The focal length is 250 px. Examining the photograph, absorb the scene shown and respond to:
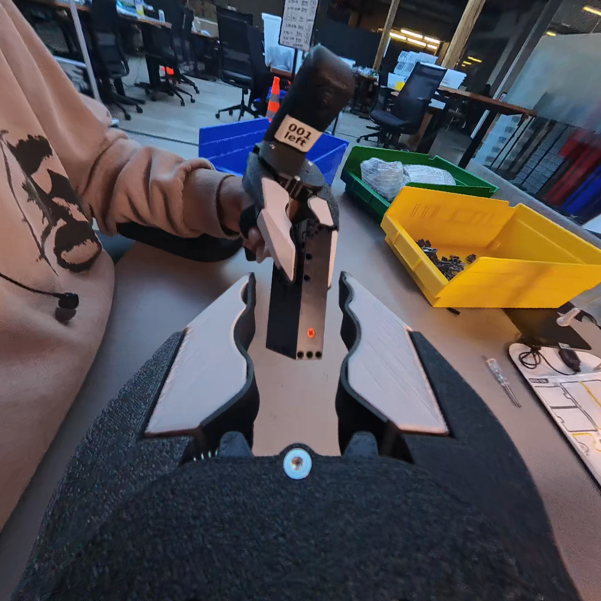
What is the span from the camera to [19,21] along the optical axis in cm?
23.1

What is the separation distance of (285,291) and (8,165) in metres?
0.22

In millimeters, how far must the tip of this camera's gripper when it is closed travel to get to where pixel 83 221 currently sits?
251

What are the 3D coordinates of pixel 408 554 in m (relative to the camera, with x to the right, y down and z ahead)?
(0.017, 0.041, 0.041)

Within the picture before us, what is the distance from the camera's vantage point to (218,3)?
4.78 meters

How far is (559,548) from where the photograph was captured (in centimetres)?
19.7

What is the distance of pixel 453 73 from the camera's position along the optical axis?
315.9 centimetres

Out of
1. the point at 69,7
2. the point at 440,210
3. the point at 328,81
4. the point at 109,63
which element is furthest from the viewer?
the point at 109,63

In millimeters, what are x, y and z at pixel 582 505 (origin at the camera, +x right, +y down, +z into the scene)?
(248, 181, 222)

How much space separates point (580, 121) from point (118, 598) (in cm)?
581.8

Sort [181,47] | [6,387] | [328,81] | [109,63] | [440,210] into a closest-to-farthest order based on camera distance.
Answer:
[6,387] < [328,81] < [440,210] < [109,63] < [181,47]

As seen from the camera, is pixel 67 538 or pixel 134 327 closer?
pixel 67 538

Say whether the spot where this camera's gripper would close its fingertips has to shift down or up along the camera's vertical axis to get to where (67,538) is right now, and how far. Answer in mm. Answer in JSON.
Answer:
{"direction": "down", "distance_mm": 57}

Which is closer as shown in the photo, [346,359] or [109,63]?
[346,359]

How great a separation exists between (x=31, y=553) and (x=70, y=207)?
0.862 ft

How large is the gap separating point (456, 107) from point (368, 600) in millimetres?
4701

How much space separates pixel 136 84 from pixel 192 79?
1550 mm

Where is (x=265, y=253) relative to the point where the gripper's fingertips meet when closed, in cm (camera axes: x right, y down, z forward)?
(-3.1, -2.8, 7.2)

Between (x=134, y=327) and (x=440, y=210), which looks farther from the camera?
(x=440, y=210)

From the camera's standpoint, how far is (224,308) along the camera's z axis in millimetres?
104

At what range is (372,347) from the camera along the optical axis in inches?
3.35

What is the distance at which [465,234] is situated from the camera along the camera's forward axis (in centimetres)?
53.5

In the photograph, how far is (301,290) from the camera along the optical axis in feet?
0.59

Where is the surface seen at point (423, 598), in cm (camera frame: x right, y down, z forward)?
(1.8, 4.3, 3.7)

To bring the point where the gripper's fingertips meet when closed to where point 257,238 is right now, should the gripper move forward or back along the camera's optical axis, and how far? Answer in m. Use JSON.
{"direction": "forward", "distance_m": 0.081}

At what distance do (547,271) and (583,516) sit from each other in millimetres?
277

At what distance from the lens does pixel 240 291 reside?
11.5 cm
